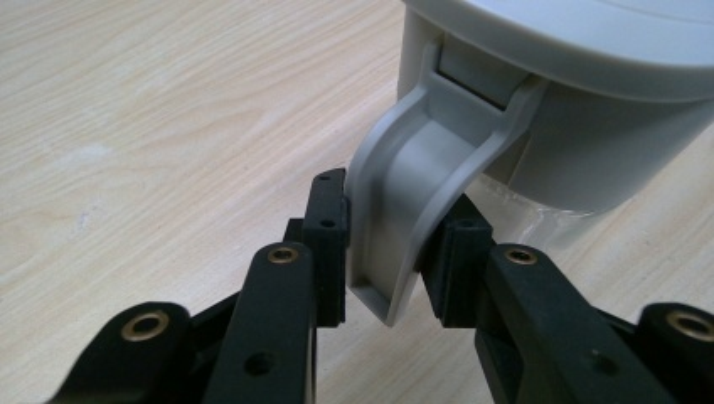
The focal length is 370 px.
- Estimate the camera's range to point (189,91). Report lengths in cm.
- 21.6 cm
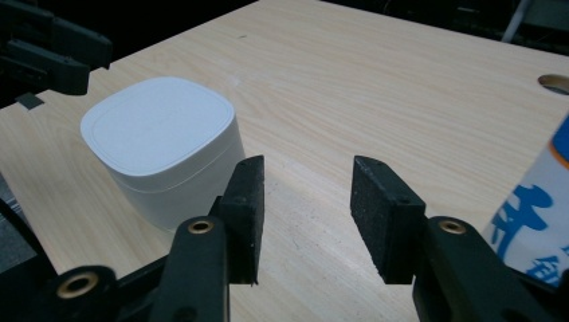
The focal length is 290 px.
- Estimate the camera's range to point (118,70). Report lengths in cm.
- 44.6 cm
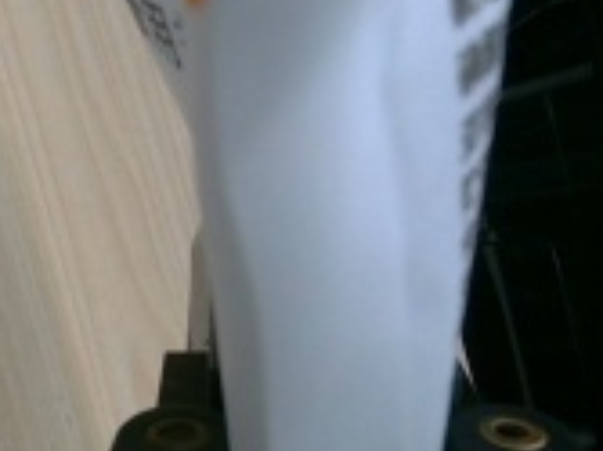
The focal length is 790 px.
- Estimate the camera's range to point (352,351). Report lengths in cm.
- 5.6 cm
